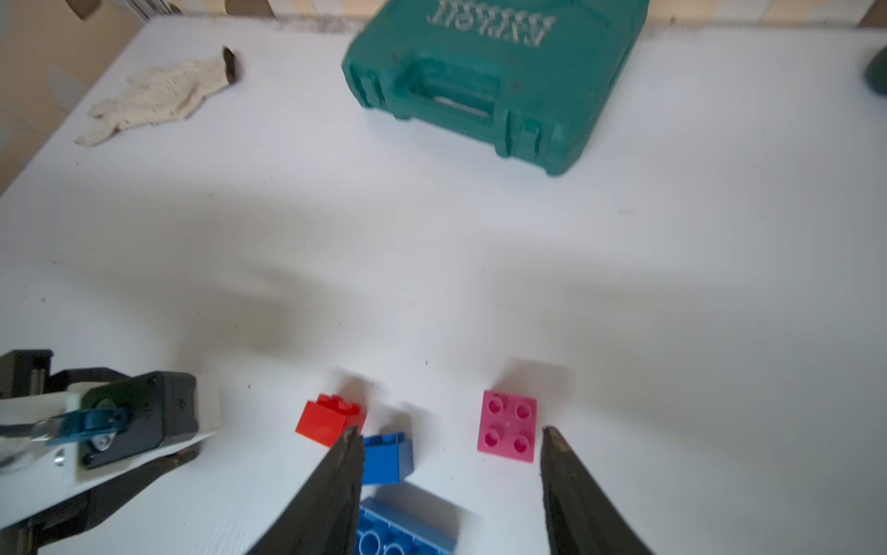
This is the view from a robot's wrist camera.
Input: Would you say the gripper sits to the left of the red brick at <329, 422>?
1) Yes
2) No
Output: 2) No
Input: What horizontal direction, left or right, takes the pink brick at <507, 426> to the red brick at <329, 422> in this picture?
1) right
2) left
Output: 2) left
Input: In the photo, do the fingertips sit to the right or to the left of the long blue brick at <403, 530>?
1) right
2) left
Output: 1) right
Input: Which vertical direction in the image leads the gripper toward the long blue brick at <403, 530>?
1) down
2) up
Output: 1) down
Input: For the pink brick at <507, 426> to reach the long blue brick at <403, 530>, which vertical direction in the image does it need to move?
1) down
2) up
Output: 1) down
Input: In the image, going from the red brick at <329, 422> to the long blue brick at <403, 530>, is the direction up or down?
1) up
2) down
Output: 2) down
